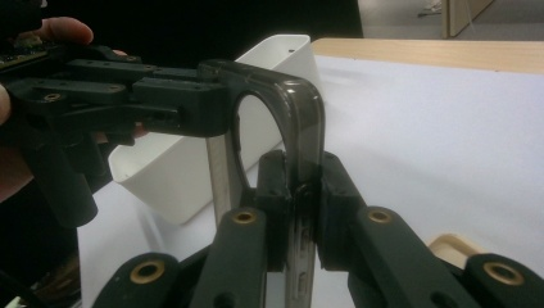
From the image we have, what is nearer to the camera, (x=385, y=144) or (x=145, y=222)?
(x=385, y=144)

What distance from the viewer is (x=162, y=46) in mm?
737

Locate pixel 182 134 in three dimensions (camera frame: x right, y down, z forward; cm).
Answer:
(-3.5, -0.8, 10.9)

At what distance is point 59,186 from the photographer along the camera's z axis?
0.17m

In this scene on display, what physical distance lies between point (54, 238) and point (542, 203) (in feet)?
4.58

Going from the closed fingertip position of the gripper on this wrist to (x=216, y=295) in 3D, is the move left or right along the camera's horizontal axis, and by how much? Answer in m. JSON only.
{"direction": "left", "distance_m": 0.018}

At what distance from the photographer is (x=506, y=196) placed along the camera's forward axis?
0.21 metres

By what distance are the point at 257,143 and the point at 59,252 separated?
1211mm

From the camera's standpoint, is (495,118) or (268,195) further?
(495,118)

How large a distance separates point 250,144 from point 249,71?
0.25 m

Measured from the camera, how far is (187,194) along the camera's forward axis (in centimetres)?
31.5

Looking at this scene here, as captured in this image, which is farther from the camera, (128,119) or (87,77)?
(87,77)

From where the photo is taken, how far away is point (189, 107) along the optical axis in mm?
101

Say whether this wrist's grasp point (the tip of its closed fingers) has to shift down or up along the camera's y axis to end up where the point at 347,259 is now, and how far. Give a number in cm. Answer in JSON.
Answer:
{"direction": "down", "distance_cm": 2.2}

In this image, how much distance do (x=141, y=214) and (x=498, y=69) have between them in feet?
1.62

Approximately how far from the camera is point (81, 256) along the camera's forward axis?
1.225 feet

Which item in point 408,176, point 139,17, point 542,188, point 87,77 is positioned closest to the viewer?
point 87,77

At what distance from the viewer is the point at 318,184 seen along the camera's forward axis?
84 mm

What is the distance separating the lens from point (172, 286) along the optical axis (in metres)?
0.05

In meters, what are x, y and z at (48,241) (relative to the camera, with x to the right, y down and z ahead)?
(-0.864, 0.341, 1.071)

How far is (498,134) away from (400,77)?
14.8 centimetres

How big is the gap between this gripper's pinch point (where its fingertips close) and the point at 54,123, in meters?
0.10

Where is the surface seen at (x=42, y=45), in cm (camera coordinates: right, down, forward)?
(-12.5, -5.9, 15.1)

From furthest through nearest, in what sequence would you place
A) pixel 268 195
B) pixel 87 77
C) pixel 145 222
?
pixel 145 222 > pixel 87 77 > pixel 268 195

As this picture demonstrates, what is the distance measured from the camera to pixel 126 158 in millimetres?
341

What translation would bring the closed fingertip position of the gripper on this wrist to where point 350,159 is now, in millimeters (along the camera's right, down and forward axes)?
(76, 0, 187)

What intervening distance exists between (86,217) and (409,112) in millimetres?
321
